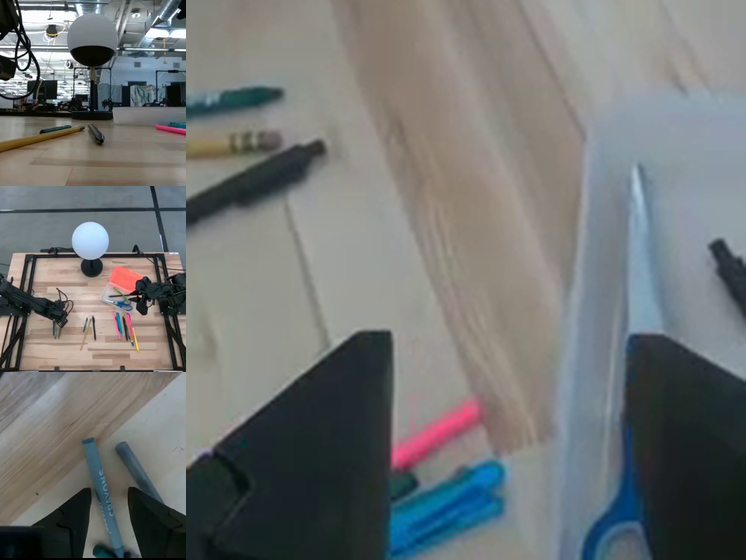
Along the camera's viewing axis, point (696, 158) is 37 centimetres out.
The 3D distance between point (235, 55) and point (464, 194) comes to 13 centimetres.
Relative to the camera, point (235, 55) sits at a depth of 43 centimetres.
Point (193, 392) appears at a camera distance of 38 centimetres.
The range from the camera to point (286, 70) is 42 centimetres.
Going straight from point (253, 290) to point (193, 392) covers 5 centimetres.
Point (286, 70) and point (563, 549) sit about 23 centimetres from each other.
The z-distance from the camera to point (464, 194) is 39 centimetres.
